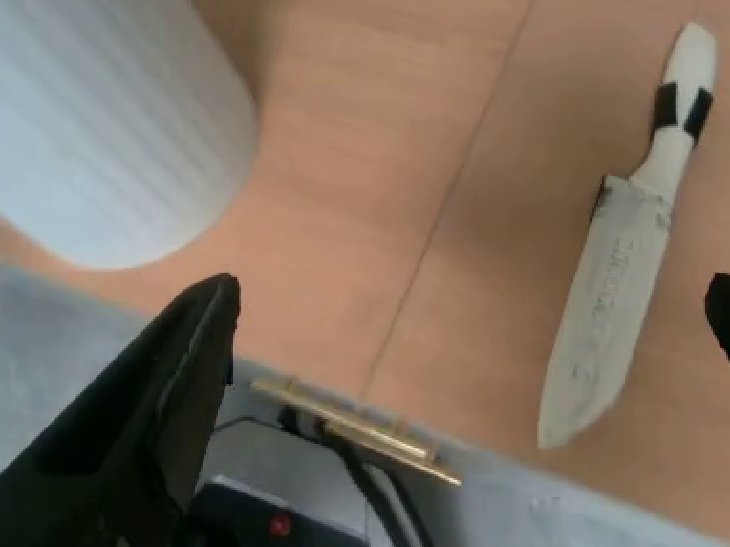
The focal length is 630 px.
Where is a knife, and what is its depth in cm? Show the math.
Position in the image: (631, 220)
Edges: (591, 228), (664, 250)
Span in the image = √((664 - 591)² + (250 - 228)²) = 76 px
Real span ≈ 4.3 cm
Depth = focal length · real span / span in the image = 630 · 4.3 / 76 = 35.6 cm
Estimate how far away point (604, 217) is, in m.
0.363
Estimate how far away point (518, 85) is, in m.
0.416
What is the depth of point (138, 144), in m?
0.305
